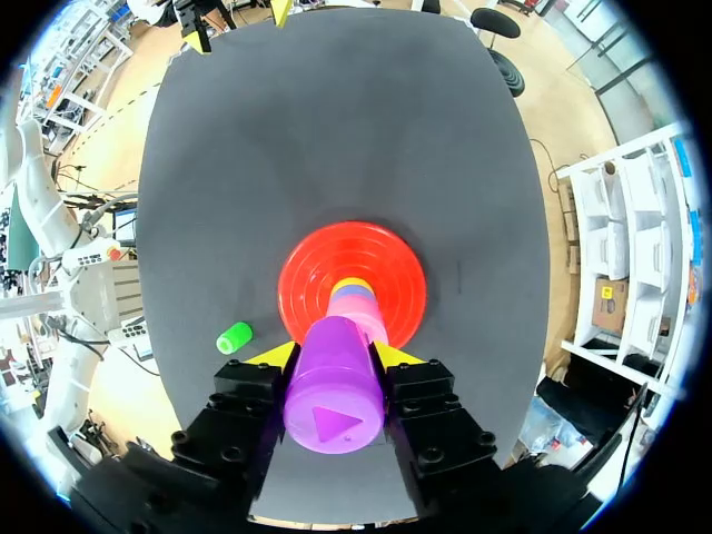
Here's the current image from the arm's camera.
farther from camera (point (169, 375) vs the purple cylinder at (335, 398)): Point (169, 375)
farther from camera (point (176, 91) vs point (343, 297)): Point (176, 91)
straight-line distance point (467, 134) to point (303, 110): 9 inches
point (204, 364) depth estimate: 11 inches
